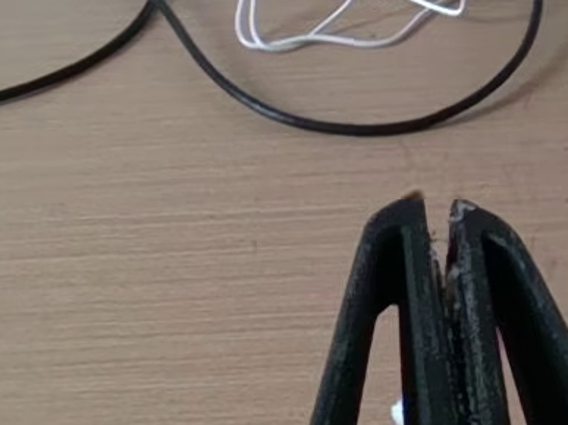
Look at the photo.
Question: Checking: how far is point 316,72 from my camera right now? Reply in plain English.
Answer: Point 316,72 lies at roughly 51.4 centimeters from the camera.

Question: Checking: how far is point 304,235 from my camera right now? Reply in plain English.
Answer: Point 304,235 lies at roughly 41.1 centimeters from the camera.

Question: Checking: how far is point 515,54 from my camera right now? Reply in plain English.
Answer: Point 515,54 lies at roughly 51.5 centimeters from the camera.

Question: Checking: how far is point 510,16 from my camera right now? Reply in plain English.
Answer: Point 510,16 lies at roughly 54.6 centimeters from the camera.

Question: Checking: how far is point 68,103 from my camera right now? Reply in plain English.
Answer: Point 68,103 lies at roughly 49.5 centimeters from the camera.

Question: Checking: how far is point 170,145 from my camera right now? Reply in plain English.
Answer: Point 170,145 lies at roughly 46.5 centimeters from the camera.

